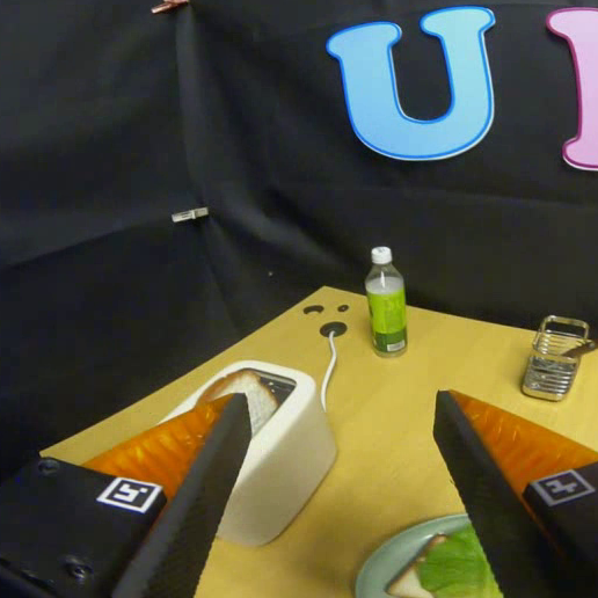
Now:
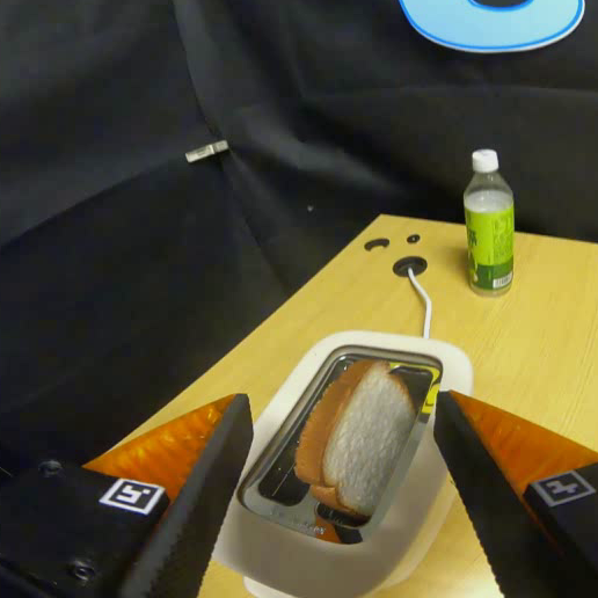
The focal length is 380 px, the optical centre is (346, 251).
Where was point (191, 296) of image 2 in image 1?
[160, 332]
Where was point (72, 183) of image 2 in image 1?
[77, 226]
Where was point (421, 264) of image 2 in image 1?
[342, 328]
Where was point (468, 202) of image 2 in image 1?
[368, 285]
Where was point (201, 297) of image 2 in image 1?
[168, 334]
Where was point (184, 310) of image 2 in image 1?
[153, 343]
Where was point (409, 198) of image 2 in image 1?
[349, 274]
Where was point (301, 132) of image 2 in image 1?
[267, 208]
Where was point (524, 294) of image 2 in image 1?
[413, 358]
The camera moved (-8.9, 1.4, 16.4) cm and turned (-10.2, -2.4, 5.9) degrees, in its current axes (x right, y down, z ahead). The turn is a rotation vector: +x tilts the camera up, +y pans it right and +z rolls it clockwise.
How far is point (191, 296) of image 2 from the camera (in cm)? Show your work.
Match in image 1: (160, 332)
Lens distortion: too large to triangulate
Depth ≈ 80.5 cm
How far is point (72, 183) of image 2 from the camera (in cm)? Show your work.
Match in image 1: (77, 226)
Lens distortion: too large to triangulate
Depth ≈ 58.3 cm
